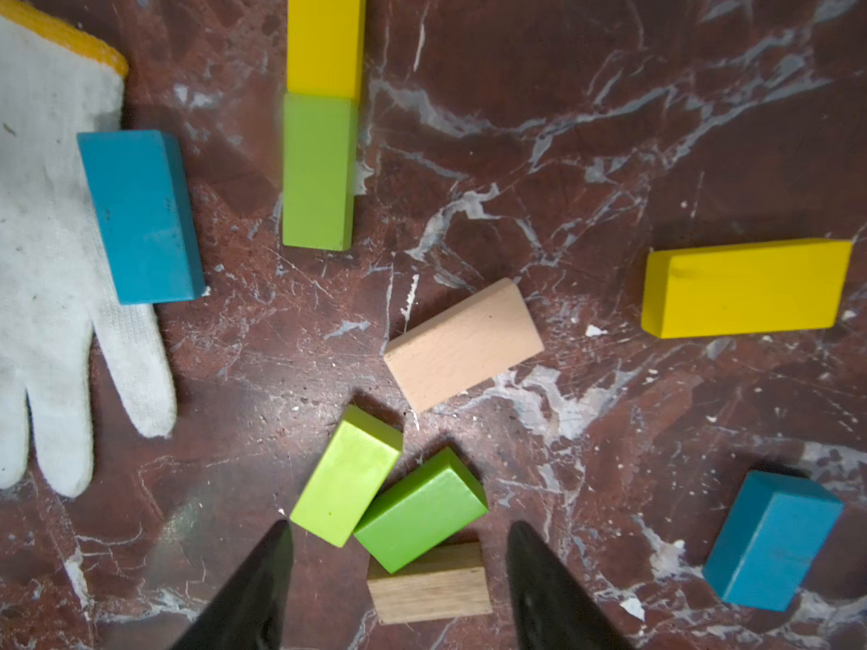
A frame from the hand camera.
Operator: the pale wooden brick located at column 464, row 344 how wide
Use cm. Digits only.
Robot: 3.2
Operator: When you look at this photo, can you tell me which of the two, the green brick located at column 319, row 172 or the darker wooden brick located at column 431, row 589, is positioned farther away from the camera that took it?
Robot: darker wooden brick
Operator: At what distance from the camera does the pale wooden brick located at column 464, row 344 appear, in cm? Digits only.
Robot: 14.7
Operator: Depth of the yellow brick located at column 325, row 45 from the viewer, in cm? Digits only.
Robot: 12.4
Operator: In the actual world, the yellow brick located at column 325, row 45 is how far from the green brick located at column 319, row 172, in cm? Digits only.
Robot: 3.8
